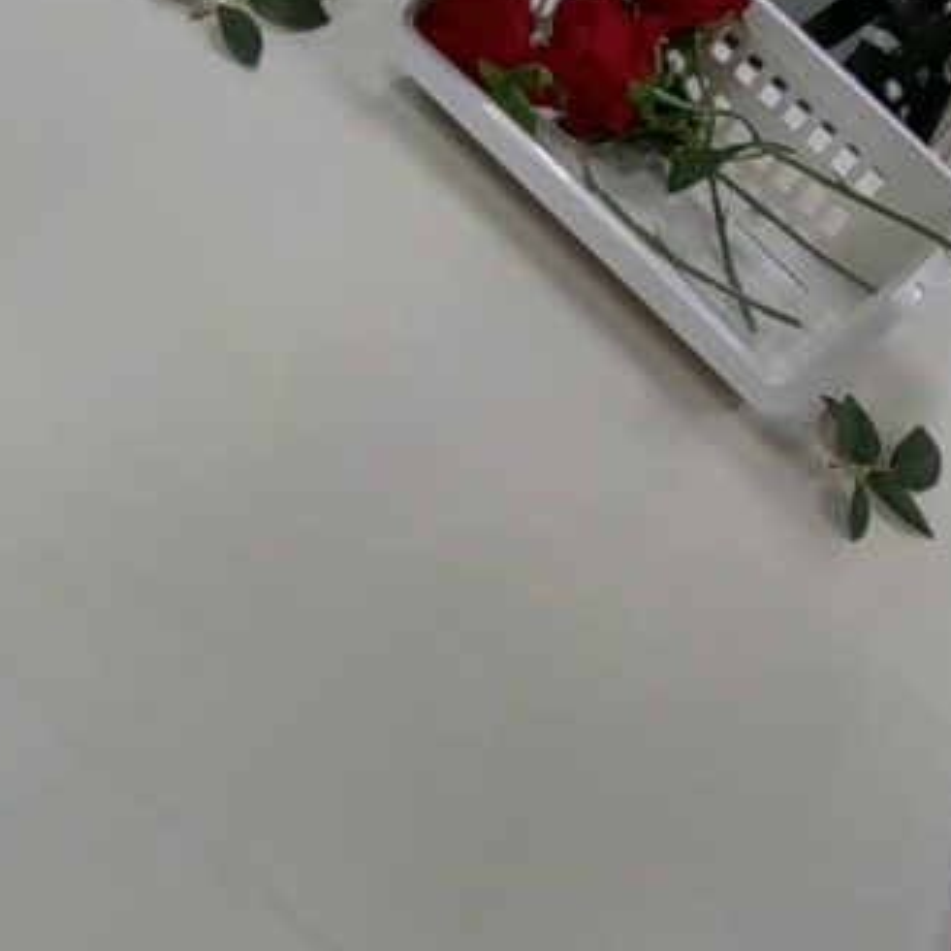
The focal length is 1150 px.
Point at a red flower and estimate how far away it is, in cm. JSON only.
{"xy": [597, 47], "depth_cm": 76.8}
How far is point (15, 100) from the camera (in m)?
0.551
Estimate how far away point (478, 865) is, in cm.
43.8
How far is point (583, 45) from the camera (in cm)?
77.0
